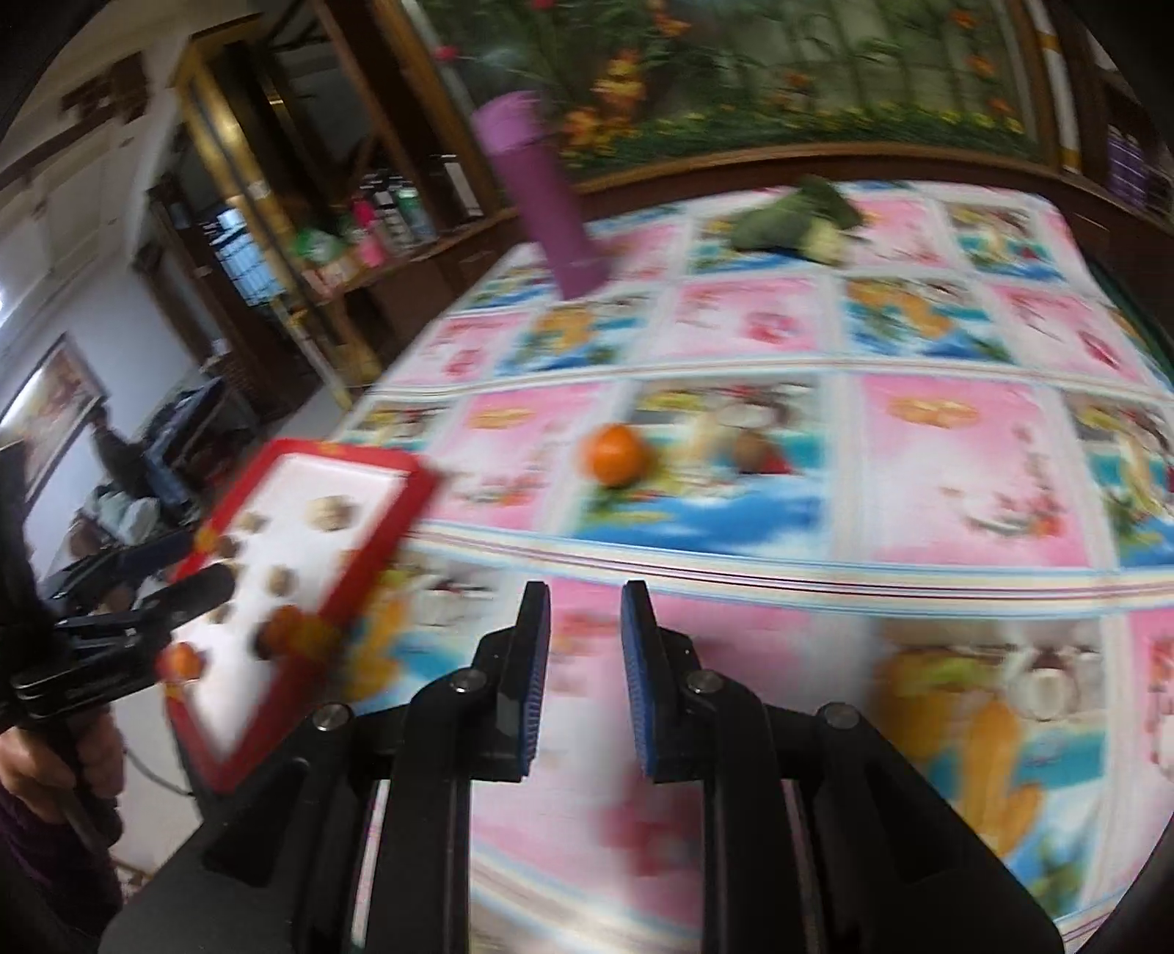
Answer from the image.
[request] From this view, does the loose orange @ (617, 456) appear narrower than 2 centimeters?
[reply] no
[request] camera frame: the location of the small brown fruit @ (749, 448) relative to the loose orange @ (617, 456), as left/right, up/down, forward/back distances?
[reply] right by 6.2 centimeters, up by 0.3 centimeters, back by 1.8 centimeters
